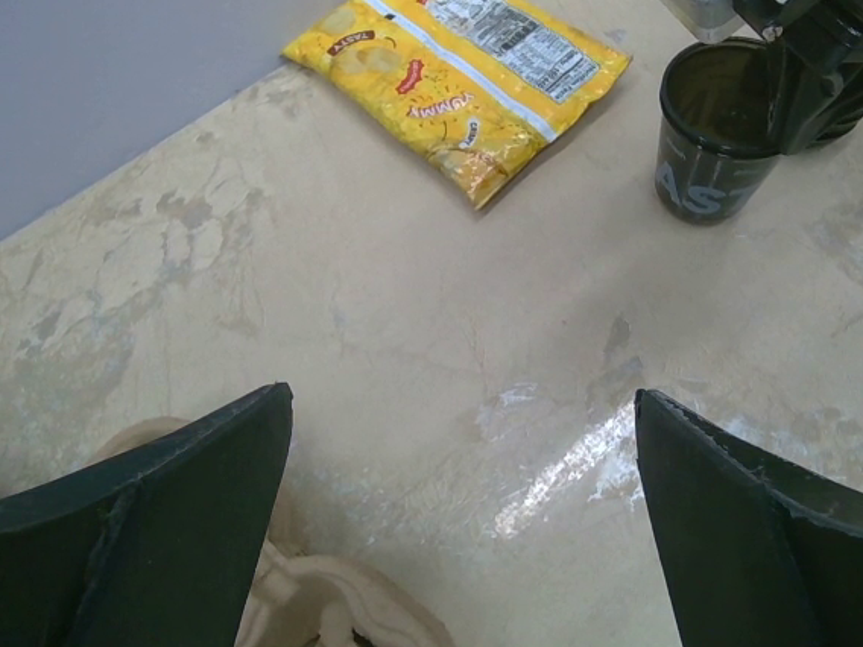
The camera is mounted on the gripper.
Operator: To get my fingers lined up with the cup, which way and how far do I move sideways (centimetres)? Digits only. Count right as positive.
Robot: 13.6
Operator: If the end effector travels 9.3 cm straight along where it's pointed, does it stop short of the cup?
Robot: Yes.
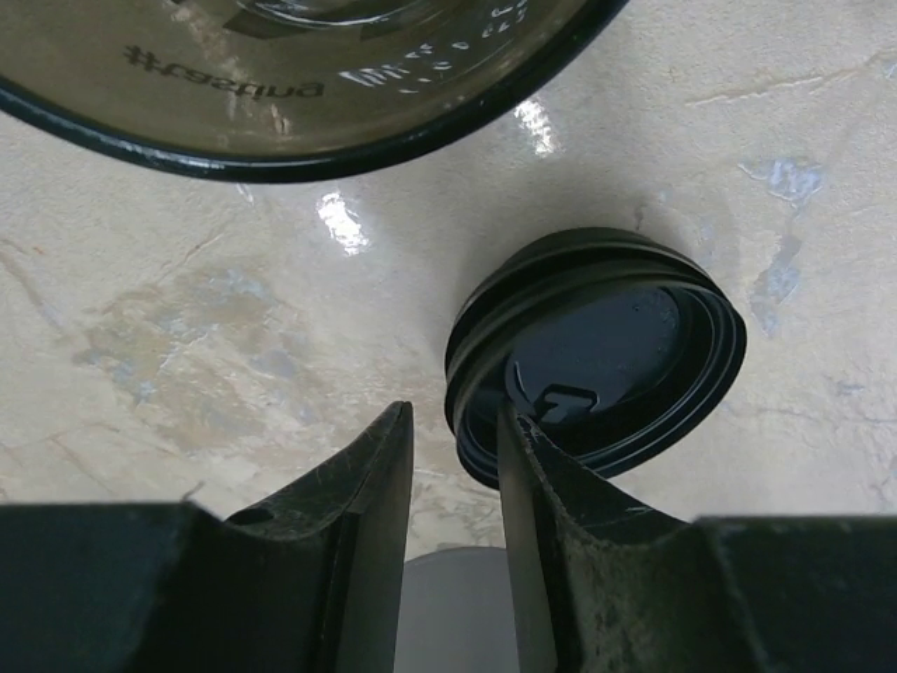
Operator: To get my fingers lined up with the black lid @ (606, 335), which way and how far do I move sideways (centimetres)? Digits only. Positive means right.
Robot: 4.8
Operator: If the end effector travels 8 cm straight along where it's pointed, does it stop short of the black lid @ (606, 335)?
Robot: No.
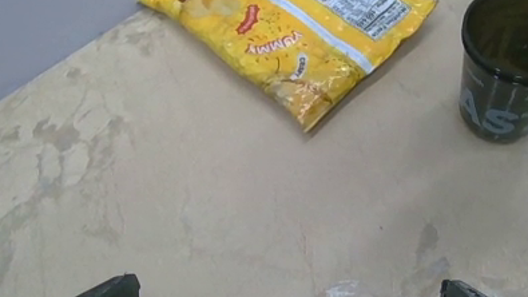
Operator: To get my fingers lined up with the cup, which way and how far do I move sideways (centimetres)? Digits only. Count right as positive.
Robot: 14.0
Operator: If the end effector travels 10 cm straight along where it's pointed, does it stop short of the cup?
Robot: Yes.
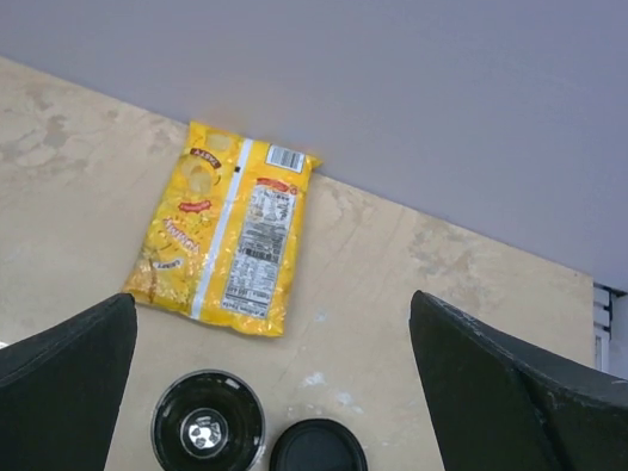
Operator: To get my fingers lined up with the black lid @ (319, 469), which way and how far do I move sideways (centimetres)? Digits only. Use signs: + is right.
Robot: 4.1
Operator: If the end effector travels 8.7 cm straight along where it's pointed, does it stop short of the black lid @ (319, 469)?
Robot: No.
